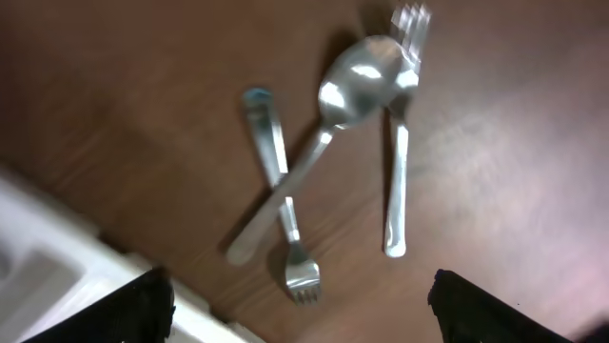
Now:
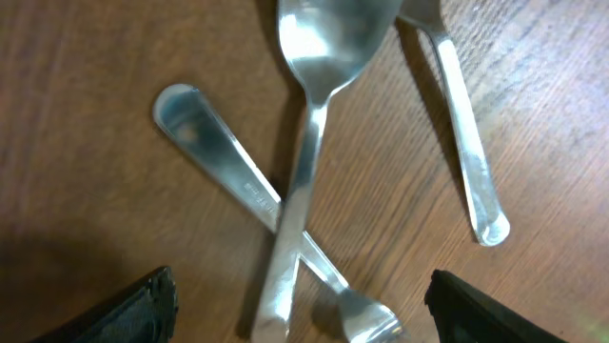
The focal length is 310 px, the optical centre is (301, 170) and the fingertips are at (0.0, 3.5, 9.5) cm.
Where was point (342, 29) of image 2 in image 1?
[355, 99]
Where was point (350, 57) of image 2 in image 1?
[354, 114]
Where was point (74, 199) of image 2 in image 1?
[174, 121]
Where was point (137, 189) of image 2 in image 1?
[211, 130]
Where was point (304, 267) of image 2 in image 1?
[278, 220]
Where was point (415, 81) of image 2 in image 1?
[382, 142]
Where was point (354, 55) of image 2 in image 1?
[357, 114]
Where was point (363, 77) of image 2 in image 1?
[356, 127]
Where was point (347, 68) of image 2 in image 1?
[351, 119]
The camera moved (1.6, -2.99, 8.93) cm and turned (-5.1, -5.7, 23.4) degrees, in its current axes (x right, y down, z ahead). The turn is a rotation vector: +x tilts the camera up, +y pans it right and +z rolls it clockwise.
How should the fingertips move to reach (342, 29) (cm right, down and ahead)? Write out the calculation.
Match in image 1: (355, 99)
Lens distortion: small, but the parallax is too slight for a reliable depth
Estimated depth ≈ 11.1 cm
Right of the camera = (x - centre x) × depth / focal length = (342 - 301) × 11.1 / 310 = 1.5 cm
Down from the camera = (y - centre y) × depth / focal length = (29 - 170) × 11.1 / 310 = -5.0 cm
From the fingertips = (right, down, depth) - fingertips = (1.5, -5.0, 11.1) - (0.0, 3.5, 9.5) = (1.5, -8.5, 1.6) cm
Would closing now pinch that exact spot? no
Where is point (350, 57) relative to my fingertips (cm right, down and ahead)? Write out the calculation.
Match in image 1: (354, 114)
Lens distortion: small
With the camera's turn undone = (354, 114) rotated by (5.1, 5.7, -23.4) degrees = (353, 61)
Parallax in y = 61 - 57 = 4 px, too small to triangulate
Estimated depth ≈ 11.5 cm
Right of the camera = (x - centre x) × depth / focal length = (350 - 301) × 11.5 / 310 = 1.8 cm
Down from the camera = (y - centre y) × depth / focal length = (57 - 170) × 11.5 / 310 = -4.2 cm
From the fingertips = (right, down, depth) - fingertips = (1.8, -4.2, 11.5) - (0.0, 3.5, 9.5) = (1.8, -7.7, 2.0) cm
Would closing now pinch that exact spot? no
